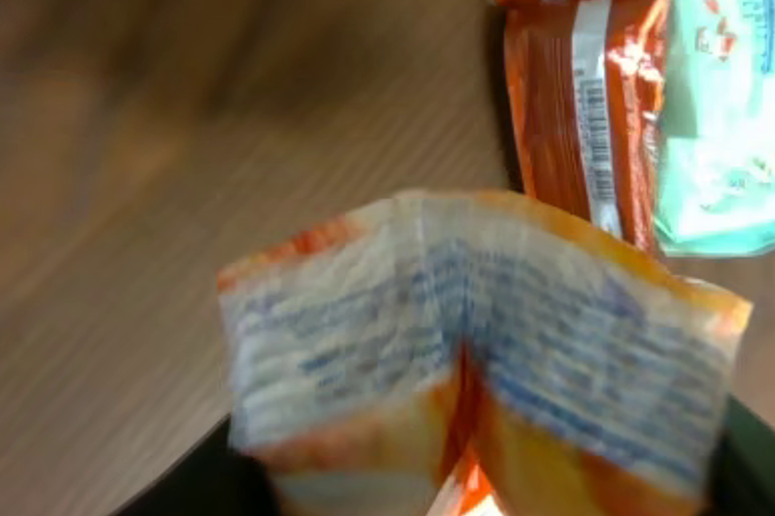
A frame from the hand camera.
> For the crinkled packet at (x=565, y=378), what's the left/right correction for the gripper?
Right: 1.0 centimetres
